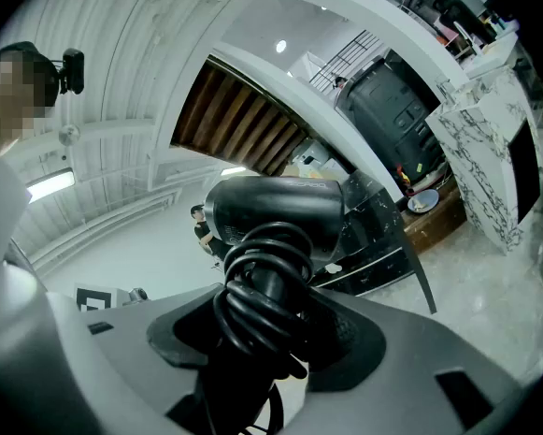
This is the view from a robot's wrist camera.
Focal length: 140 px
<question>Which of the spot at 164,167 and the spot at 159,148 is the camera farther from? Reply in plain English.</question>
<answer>Comparing the spot at 159,148 and the spot at 164,167, the more distant object is the spot at 164,167.</answer>
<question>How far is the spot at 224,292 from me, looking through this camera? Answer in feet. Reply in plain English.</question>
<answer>Looking through the camera, the spot at 224,292 is about 0.3 feet away.</answer>
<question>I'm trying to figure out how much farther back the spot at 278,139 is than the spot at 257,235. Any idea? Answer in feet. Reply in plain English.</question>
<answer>The difference in camera distance, the spot at 278,139 minus the spot at 257,235, is 8.0 feet.</answer>
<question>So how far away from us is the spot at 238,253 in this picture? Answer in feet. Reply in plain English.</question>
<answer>Seen from the camera, the spot at 238,253 lies at a depth of 0.3 feet.</answer>
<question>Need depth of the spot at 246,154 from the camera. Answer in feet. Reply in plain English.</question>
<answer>The spot at 246,154 appears at a camera distance of 8.2 feet.</answer>
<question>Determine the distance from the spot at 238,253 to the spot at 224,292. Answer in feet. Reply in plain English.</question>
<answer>The distance of the spot at 238,253 from the spot at 224,292 is about 0.1 feet.</answer>
